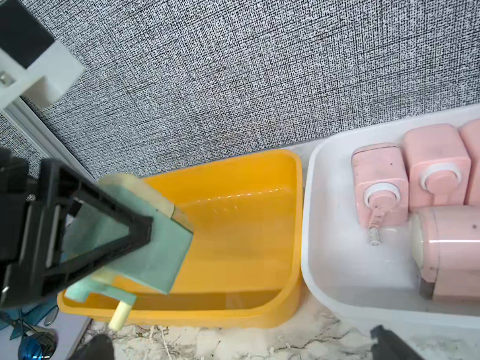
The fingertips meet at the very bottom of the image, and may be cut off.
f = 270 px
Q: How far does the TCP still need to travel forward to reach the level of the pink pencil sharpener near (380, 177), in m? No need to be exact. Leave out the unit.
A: 0.21
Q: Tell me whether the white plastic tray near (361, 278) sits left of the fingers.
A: Nope
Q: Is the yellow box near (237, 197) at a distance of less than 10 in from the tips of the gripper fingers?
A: Nope
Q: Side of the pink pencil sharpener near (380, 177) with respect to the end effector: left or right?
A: right
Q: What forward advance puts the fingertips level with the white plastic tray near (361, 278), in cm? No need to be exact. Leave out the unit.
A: 18
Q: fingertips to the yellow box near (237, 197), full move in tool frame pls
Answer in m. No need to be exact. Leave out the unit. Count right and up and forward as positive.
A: [-0.01, -0.13, 0.38]
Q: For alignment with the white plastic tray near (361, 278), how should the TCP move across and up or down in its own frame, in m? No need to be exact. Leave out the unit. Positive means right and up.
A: [0.14, -0.13]
